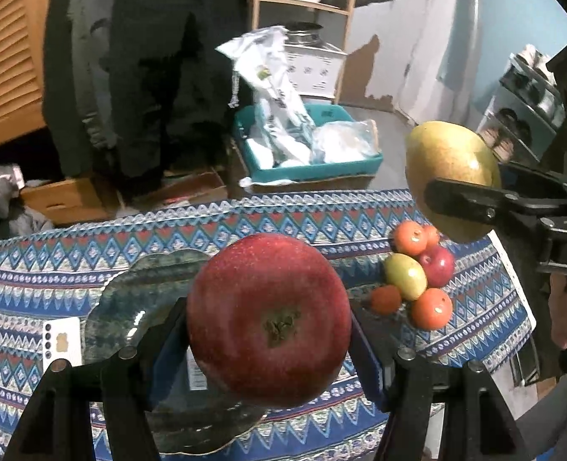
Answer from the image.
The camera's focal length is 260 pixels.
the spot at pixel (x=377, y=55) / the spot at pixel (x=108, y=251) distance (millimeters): 1857
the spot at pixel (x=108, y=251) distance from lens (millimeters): 329
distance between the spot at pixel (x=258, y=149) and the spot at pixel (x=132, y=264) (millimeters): 405
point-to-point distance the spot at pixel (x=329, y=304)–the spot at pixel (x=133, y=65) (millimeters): 492
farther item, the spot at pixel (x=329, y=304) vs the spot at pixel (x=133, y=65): spot at pixel (x=133, y=65)
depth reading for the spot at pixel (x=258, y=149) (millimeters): 606
